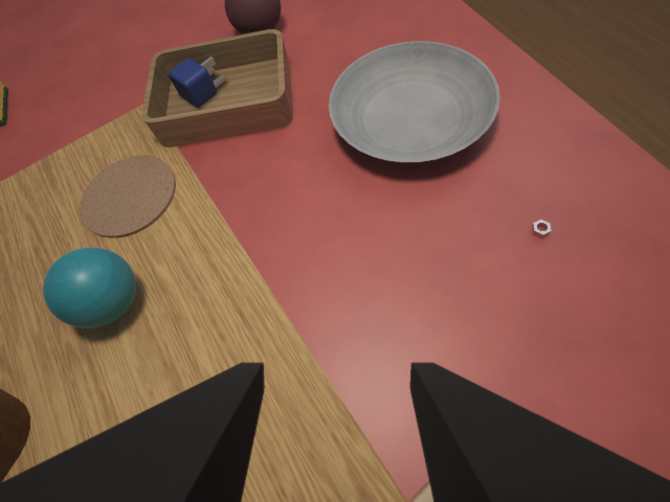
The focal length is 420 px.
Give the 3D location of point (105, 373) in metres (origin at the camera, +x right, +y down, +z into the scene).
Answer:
(-0.189, 0.101, 0.350)

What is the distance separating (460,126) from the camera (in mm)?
414

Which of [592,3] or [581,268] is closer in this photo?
[581,268]

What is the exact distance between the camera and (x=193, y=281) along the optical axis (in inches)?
14.93

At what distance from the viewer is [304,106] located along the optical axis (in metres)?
0.467

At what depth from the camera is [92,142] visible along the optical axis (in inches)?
19.05

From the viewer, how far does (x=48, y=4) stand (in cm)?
64.6

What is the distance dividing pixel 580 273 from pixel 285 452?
26.4 cm

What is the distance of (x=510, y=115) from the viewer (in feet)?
1.379

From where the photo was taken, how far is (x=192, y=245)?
0.398 meters

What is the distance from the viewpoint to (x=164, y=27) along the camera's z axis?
0.574 metres

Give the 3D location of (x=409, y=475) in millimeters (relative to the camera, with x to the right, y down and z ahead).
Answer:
(51, 152, 287)

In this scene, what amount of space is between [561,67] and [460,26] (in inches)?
43.68

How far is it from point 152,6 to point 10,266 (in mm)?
411

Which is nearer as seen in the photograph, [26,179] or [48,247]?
[48,247]

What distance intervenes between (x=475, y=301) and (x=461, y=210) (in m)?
0.086

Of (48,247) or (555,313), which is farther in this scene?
(48,247)

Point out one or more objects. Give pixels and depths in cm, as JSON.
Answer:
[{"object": "ball", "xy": [89, 288], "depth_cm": 32.2}, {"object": "plug", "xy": [196, 81], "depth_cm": 45.6}, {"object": "coaster", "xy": [128, 197], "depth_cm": 43.2}, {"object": "bowl", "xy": [414, 101], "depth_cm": 44.1}, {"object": "tray", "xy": [242, 84], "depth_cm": 49.1}, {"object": "nut", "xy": [543, 226], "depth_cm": 35.6}]
